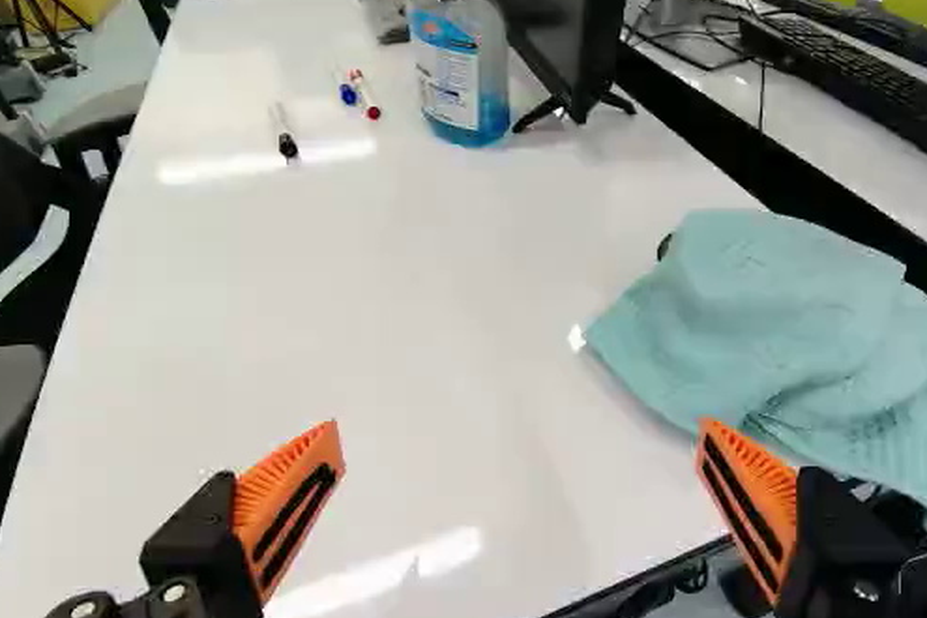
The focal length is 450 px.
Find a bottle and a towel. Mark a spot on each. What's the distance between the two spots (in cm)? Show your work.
Bottle: pixel (456, 27), depth: about 41.7 cm
Towel: pixel (772, 326), depth: about 27.1 cm
Offset across the image: about 35.3 cm
Depth offset = 41.7 - 27.1 = 14.6 cm
Straight-line distance = sqrt(offset across the image^2 + depth offset^2) = sqrt(35.3^2 + 14.6^2) = 38.2 cm
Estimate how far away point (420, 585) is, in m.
0.223
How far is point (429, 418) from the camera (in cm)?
28.3
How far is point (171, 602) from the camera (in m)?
0.101
